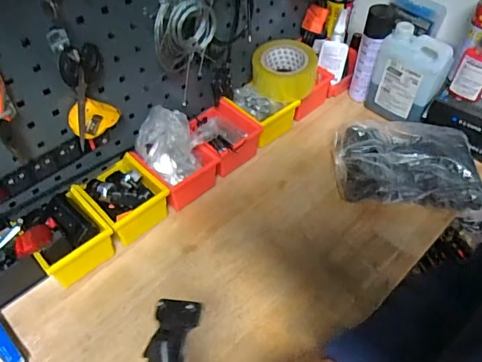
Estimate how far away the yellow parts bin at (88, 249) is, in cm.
66.2
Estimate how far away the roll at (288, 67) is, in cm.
84.2
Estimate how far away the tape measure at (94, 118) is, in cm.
64.0
